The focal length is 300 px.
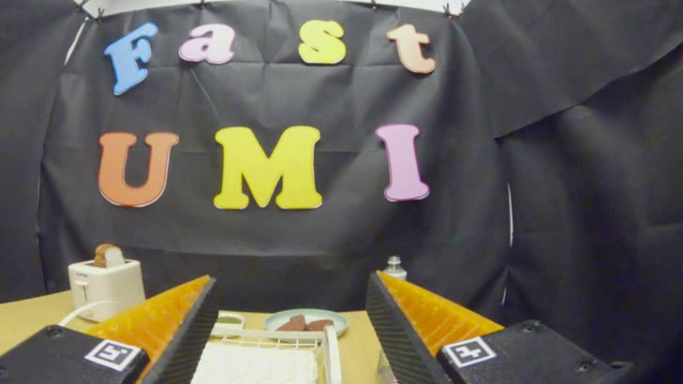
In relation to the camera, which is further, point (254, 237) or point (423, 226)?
point (423, 226)

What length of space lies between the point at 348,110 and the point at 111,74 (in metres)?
0.948

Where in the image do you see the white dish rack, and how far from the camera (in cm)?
(275, 368), 42.0 cm

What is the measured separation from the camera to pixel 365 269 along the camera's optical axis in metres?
0.950

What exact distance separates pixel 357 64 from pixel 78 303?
4.047ft

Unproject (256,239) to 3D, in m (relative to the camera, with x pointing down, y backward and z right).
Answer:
(0.171, -0.893, -0.256)

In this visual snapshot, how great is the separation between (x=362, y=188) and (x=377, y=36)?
0.716 meters

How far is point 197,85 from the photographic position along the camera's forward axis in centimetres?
90.1

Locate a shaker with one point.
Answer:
(389, 375)

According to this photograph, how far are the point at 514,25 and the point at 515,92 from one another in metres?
0.310

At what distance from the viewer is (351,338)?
1.911 ft

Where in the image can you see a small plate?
[310,316]

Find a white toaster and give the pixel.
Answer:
(107, 285)

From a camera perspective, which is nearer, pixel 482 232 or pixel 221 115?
pixel 221 115

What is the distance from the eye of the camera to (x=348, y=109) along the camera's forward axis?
1.006 metres

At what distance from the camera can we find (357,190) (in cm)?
97.5

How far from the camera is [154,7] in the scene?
0.911 metres

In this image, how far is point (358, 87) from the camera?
3.359 ft

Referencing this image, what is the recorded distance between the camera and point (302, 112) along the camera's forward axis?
0.968m

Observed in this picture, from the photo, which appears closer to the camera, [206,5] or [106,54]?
[106,54]

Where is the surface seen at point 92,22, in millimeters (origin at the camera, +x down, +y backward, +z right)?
(-849, -770, -1085)
